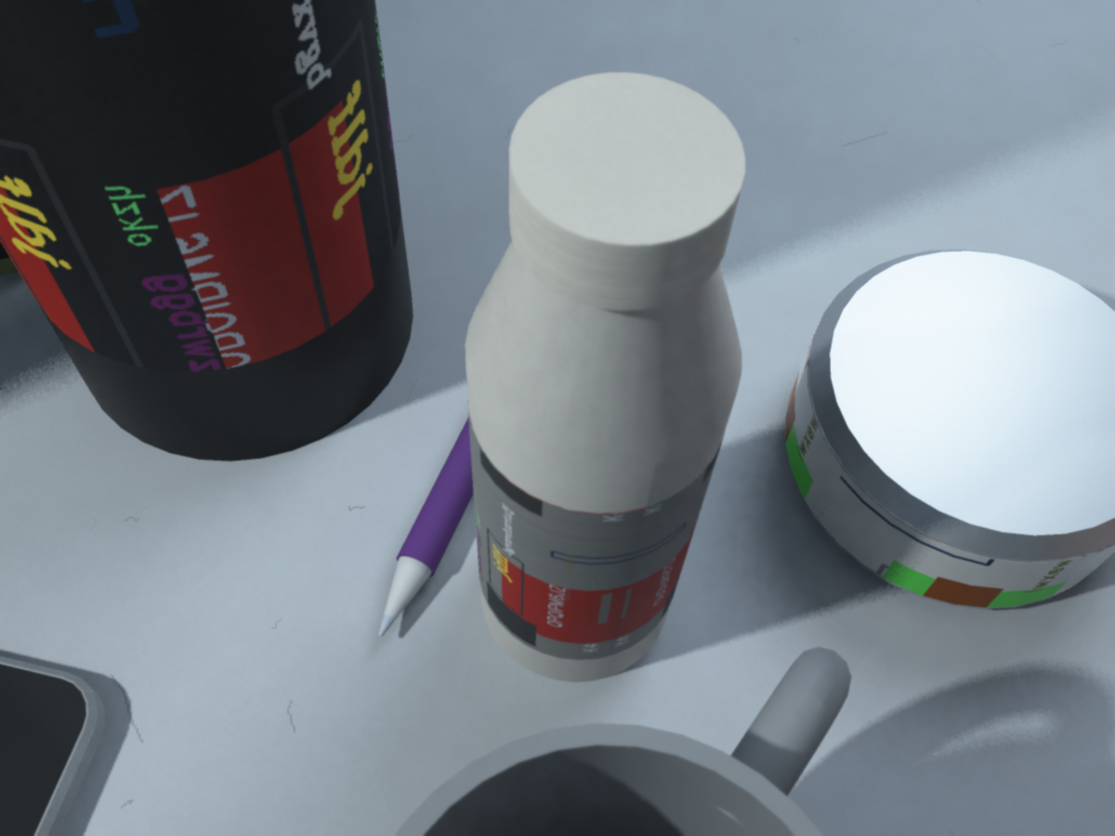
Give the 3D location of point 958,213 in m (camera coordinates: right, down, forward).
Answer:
(0.118, -0.060, 0.329)

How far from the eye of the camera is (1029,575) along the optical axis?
0.798 ft

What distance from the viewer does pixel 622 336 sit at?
0.496 ft

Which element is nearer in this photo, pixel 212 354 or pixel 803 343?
pixel 212 354

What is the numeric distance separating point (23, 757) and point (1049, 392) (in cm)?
23.5

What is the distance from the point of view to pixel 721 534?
27.2 cm

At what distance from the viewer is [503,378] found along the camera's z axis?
165 mm

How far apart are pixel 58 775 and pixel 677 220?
178 mm

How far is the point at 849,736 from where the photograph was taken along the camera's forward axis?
0.810 feet

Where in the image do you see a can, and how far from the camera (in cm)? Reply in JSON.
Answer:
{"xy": [961, 427], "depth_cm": 24.8}

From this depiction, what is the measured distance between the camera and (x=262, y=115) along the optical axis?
0.636 ft

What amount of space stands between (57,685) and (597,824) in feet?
0.401

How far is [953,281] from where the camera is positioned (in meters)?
0.270

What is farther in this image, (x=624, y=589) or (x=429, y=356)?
(x=429, y=356)

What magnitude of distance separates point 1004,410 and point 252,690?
0.179m

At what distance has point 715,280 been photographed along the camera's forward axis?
0.158 m

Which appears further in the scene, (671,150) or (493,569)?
(493,569)

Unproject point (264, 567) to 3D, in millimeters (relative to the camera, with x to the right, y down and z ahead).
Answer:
(-69, 35, 263)
